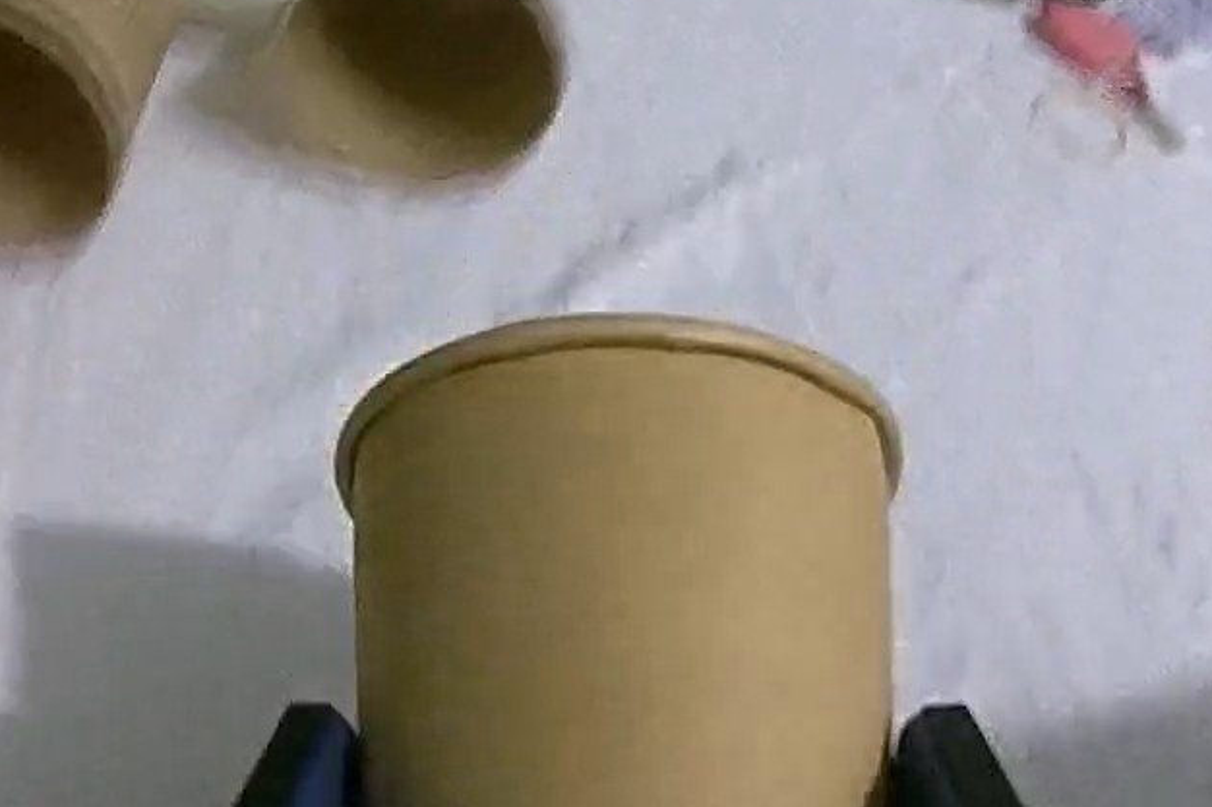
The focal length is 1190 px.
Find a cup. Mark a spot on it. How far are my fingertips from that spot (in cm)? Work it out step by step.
Where the fingertips would meet: at (617, 732), depth ~ 13.1 cm
Cup: at (616, 533), depth ~ 11.1 cm
Ahead = object depth - fingertip depth = 11.1 - 13.1 = -2.0 cm
Right of the fingertips ~ 0.0 cm
Down from the fingertips ~ -2.4 cm
Straight-line distance = sqrt(ahead**2 + right**2 + down**2) = sqrt((-2.0)**2 + 0.0**2 + (-2.4)**2) = 3.1 cm
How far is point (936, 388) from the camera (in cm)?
29.4
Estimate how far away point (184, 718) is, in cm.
20.9
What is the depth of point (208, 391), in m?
0.258
